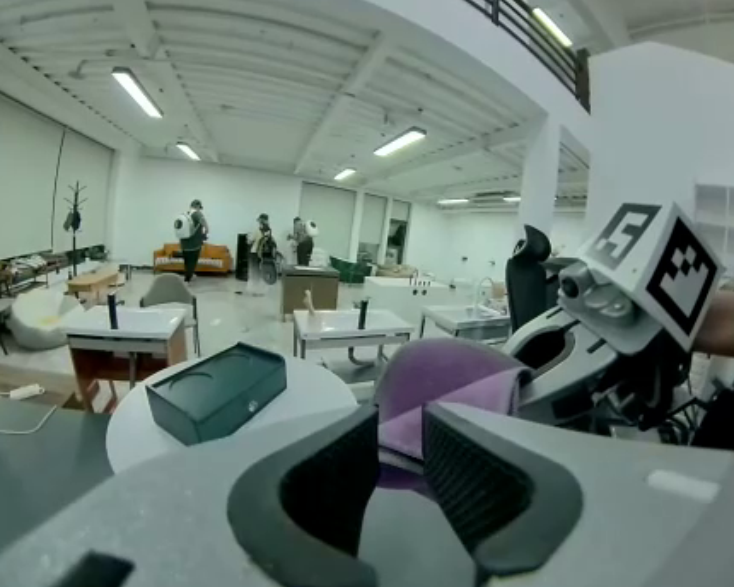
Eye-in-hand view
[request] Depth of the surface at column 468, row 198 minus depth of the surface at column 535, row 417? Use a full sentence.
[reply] The surface at column 468, row 198 is farther from the camera than the surface at column 535, row 417 by 4.51 m.
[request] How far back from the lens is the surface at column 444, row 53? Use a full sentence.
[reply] The camera depth at the surface at column 444, row 53 is 1.31 m.
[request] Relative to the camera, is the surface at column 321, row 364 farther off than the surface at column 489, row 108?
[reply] No.
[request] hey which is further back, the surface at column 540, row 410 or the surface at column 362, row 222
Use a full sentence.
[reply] Of the surface at column 540, row 410 and the surface at column 362, row 222, the one farther from the camera is the surface at column 362, row 222.
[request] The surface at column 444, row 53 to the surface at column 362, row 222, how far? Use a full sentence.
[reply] Measured point to point, the surface at column 444, row 53 and the surface at column 362, row 222 are 3.77 m apart.
